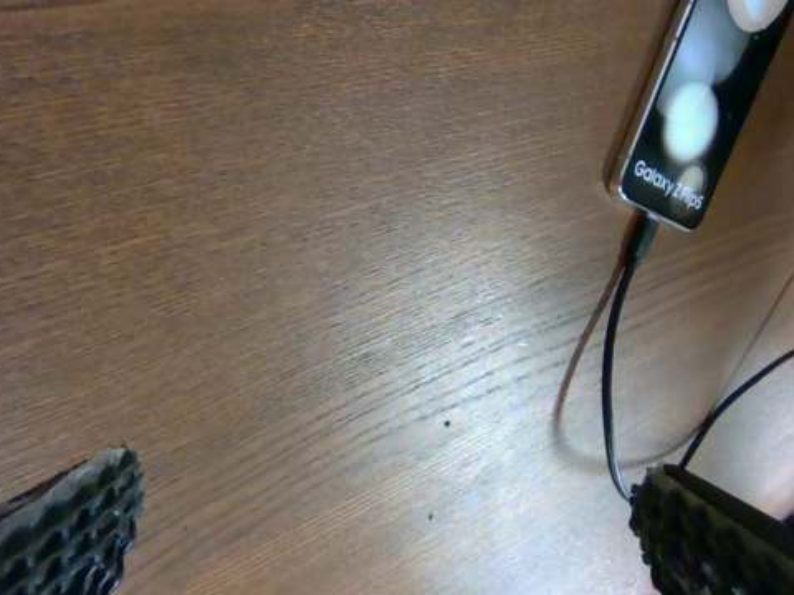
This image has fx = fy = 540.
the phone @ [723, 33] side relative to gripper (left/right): Right
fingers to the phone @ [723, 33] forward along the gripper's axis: 19.3 cm
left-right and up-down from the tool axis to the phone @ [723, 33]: Right by 14.4 cm and up by 7.4 cm
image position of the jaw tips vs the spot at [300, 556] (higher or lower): Higher
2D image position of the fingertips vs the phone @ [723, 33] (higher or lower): Lower
